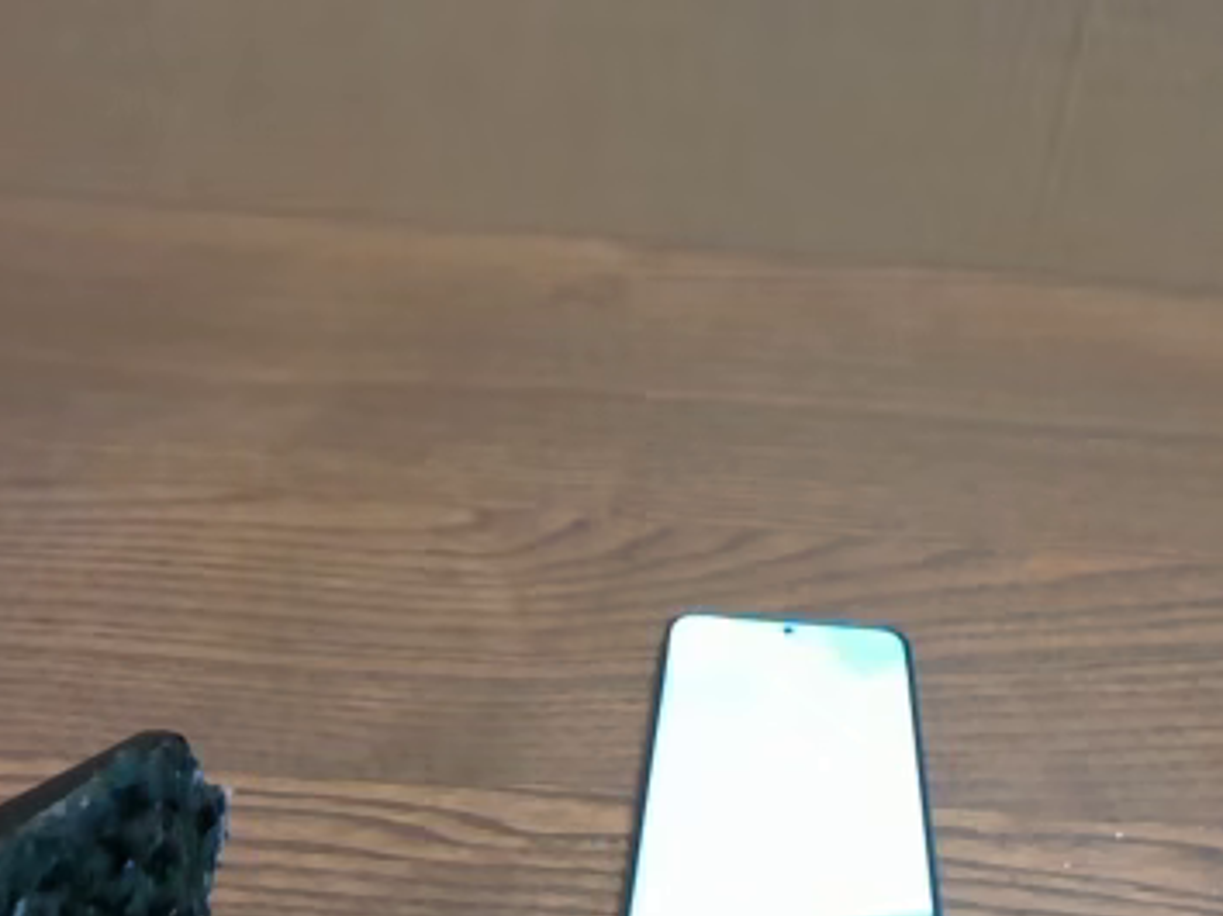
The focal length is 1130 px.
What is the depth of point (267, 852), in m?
0.276
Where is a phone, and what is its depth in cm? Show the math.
Position in the image: (782, 886)
Opposite edges: (640, 817), (927, 817)
Apparent size = 927 − 640 = 287 px
Actual size ≈ 7.4 cm
Depth = focal length × actual size / apparent size = 1130 × 7.4 / 287 = 29.1 cm
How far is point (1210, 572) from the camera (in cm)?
40.5
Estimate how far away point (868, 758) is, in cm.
30.5
